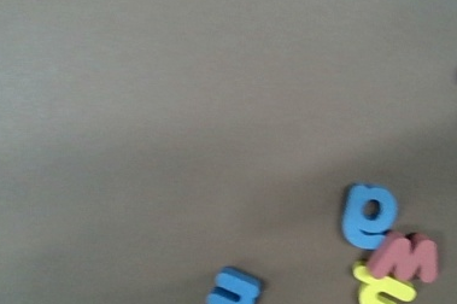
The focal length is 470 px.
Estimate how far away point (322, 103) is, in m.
0.230
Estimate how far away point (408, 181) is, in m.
0.235
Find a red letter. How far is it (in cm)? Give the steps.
Pixel: (404, 258)
Edges: (372, 255), (438, 259)
Apparent size = sqrt((438 - 372)^2 + (259 - 255)^2) = 66 px
Actual size: about 3.3 cm
Depth = focal length * actual size / apparent size = 470 * 3.3 / 66 = 23.5 cm
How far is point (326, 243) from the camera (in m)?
0.248
